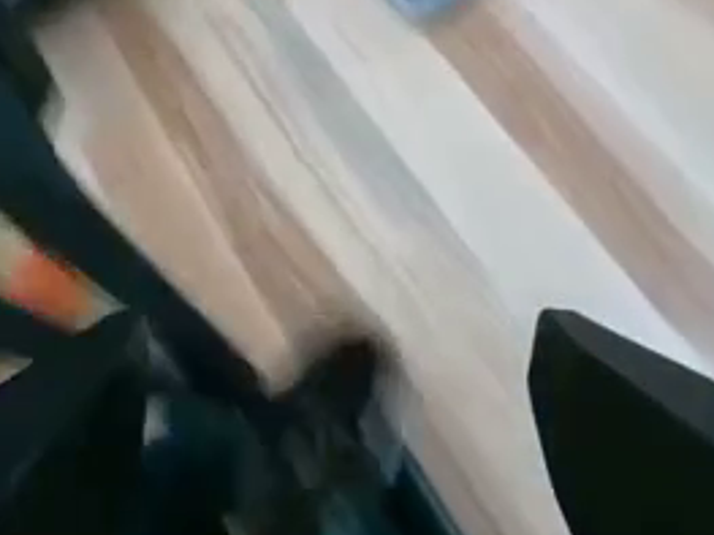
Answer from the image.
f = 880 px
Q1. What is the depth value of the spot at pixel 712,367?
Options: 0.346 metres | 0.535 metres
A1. 0.346 metres

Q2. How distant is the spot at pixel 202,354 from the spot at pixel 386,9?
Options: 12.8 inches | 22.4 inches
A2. 12.8 inches

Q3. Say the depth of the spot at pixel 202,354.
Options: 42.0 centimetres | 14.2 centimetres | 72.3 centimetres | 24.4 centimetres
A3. 14.2 centimetres

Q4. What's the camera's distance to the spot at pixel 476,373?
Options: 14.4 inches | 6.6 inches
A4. 14.4 inches

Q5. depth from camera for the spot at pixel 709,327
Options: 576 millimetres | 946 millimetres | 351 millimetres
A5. 351 millimetres

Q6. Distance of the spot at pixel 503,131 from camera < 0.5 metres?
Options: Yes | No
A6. Yes

